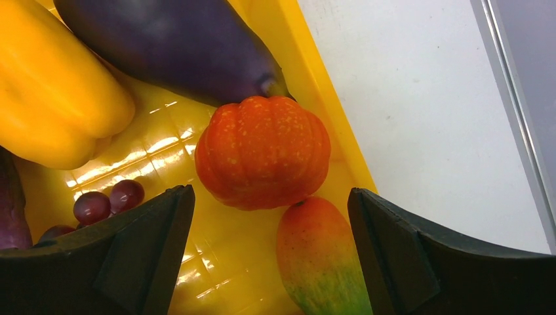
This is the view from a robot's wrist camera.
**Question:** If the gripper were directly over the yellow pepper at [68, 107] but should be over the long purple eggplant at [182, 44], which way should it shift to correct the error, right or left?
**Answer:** right

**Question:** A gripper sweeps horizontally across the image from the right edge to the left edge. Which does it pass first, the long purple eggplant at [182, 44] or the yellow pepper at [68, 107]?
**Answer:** the long purple eggplant

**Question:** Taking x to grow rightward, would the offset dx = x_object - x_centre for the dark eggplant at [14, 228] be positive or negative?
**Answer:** negative

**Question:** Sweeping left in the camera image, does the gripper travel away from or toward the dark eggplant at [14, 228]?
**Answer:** toward

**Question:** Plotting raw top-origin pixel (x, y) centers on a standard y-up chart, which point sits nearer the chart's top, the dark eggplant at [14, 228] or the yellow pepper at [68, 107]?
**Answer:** the dark eggplant

